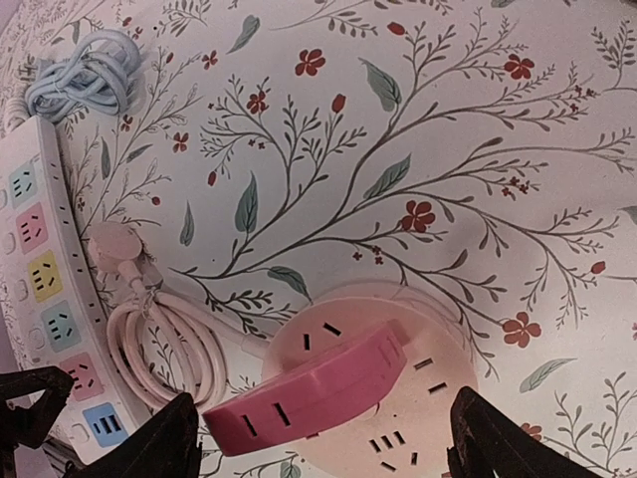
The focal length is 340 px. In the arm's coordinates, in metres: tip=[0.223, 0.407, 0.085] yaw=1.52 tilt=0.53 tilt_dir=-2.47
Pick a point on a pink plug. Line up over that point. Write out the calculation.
Pink plug: pixel (328, 390)
Where the gripper would land: (323, 412)
Error right in the image ≈ 0.005 m
Error up in the image ≈ 0.014 m
Image right, in the arm's axes = (cos(yaw), sin(yaw)) = (cos(1.52), sin(1.52)) = (0.051, 0.999)
Image up, in the arm's axes = (-sin(yaw), cos(yaw)) = (-0.999, 0.051)
Move = error right · image right + error up · image up = 0.005 · (0.051, 0.999) + 0.014 · (-0.999, 0.051) = (-0.014, 0.006) m
New position = tip + move = (0.223, 0.407) + (-0.014, 0.006) = (0.209, 0.413) m
Distance to move = √((-0.014)² + 0.006²) = 0.015 m
Lined up to begin with (within 0.02 m)? 0.015 < 0.02, so yes
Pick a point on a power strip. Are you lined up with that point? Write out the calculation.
Power strip: pixel (58, 318)
Where the gripper would land: (323, 412)
Error right in the image ≈ -0.228 m
Error up in the image ≈ -0.010 m (as if seen from straight overhead; perspective puts the point's pixel above the landing spot)
Image right, in the arm's axes = (cos(yaw), sin(yaw)) = (cos(1.52), sin(1.52)) = (0.051, 0.999)
Image up, in the arm's axes = (-sin(yaw), cos(yaw)) = (-0.999, 0.051)
Move = error right · image right + error up · image up = -0.228 · (0.051, 0.999) + (-0.010) · (-0.999, 0.051) = (-0.002, -0.228) m
New position = tip + move = (0.223, 0.407) + (-0.002, -0.228) = (0.221, 0.179) m
Distance to move = √((-0.002)² + (-0.228)²) = 0.228 m
Lined up (within 0.02 m)? 0.228 ≥ 0.02, so no
